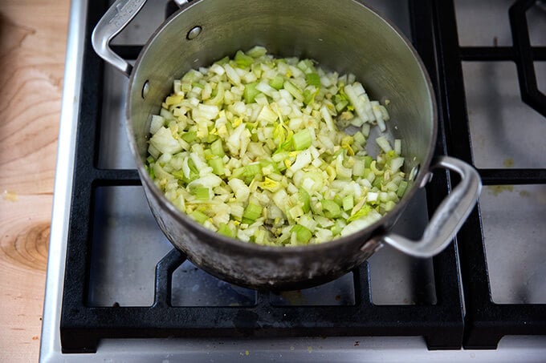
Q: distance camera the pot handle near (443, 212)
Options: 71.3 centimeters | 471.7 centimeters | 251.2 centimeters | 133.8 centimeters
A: 71.3 centimeters
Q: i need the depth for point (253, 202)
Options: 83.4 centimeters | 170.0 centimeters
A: 83.4 centimeters
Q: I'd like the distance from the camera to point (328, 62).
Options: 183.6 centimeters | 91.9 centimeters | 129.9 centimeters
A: 91.9 centimeters
